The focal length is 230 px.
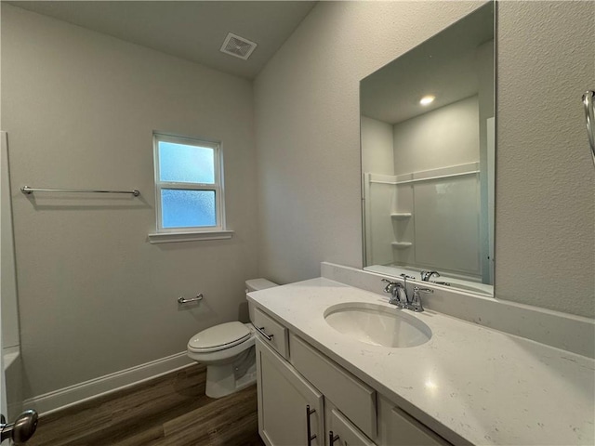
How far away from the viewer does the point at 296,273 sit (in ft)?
6.07

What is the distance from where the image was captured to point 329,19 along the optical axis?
1412 millimetres

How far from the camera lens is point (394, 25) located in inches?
42.4

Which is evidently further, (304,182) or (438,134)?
(304,182)

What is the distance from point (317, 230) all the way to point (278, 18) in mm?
1516

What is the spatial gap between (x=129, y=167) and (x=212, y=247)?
91 centimetres

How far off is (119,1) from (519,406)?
2.57m

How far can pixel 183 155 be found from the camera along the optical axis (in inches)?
82.3

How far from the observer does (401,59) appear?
1.08 m

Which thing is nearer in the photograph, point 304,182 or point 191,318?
point 304,182

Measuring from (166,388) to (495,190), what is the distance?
2.36 m

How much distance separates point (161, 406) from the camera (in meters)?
1.56

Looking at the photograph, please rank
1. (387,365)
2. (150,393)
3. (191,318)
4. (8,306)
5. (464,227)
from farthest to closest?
(191,318) → (150,393) → (8,306) → (464,227) → (387,365)

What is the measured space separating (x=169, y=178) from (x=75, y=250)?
0.83 metres

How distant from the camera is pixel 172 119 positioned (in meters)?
1.94

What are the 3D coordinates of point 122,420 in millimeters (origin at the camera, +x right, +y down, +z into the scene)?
(-1119, 1261, 1455)

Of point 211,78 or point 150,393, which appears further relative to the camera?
point 211,78

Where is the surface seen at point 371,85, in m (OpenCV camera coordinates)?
(0.40, -0.74, 1.22)

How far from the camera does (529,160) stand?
2.37 feet

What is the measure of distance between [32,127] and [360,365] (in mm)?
2326

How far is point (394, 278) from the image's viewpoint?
1.09m

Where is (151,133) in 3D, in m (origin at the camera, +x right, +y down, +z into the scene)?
(-1.20, -0.73, 1.86)

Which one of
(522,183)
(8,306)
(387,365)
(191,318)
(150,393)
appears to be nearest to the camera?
(387,365)
